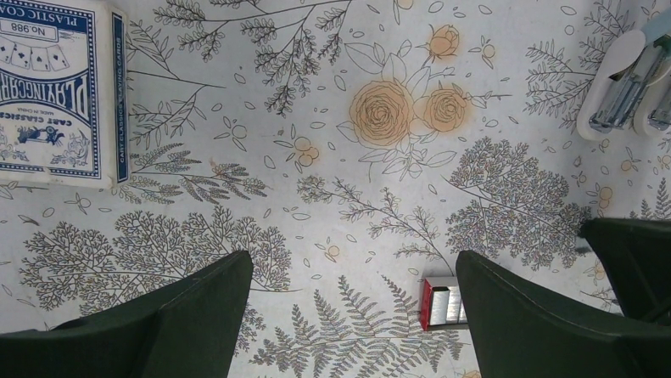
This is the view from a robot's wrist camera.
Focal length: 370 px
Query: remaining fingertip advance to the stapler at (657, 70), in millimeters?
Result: About 127 millimeters.
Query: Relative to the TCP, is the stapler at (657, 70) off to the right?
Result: Yes.
